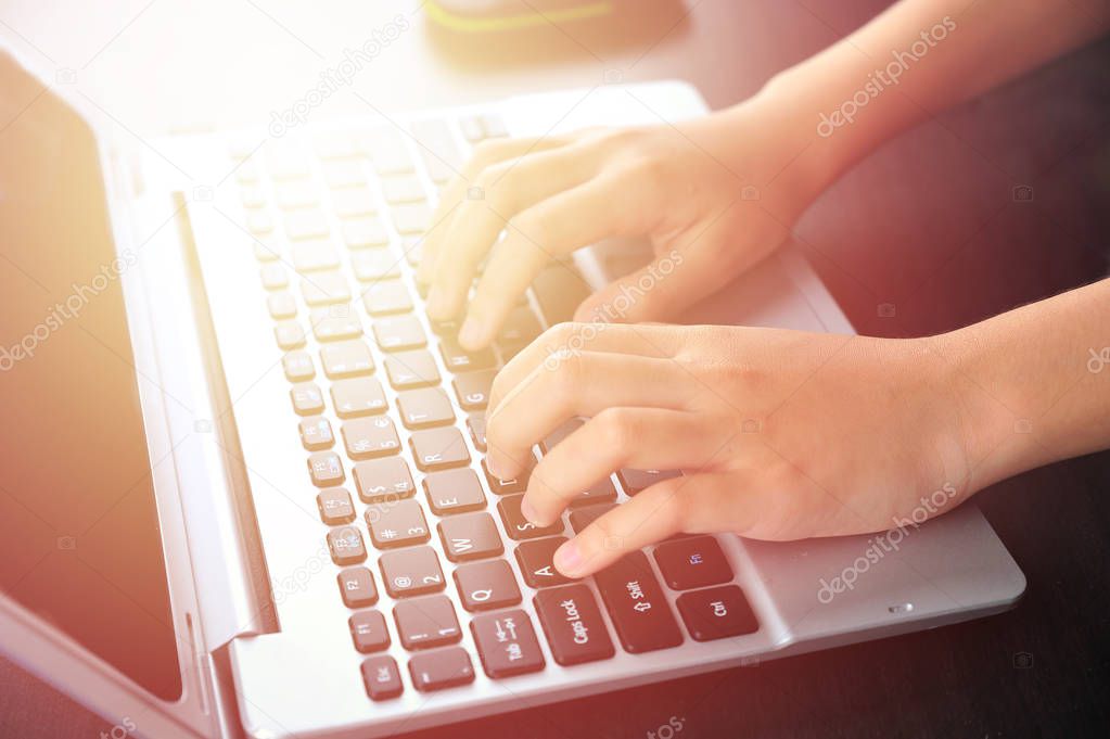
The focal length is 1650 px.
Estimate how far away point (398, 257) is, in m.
0.585
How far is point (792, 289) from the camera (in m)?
0.597
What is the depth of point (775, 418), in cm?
51.5
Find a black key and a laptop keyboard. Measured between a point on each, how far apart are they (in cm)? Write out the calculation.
Black key: at (637, 604), depth ≈ 48.1 cm
Laptop keyboard: at (420, 430), depth ≈ 52.4 cm
Offset in the image plane ≈ 8.3 cm
Depth offset = 52.4 - 48.1 = 4.3 cm
Distance = √(offset in the image plane² + depth offset²) = √(8.3² + 4.3²) = 9.3 cm
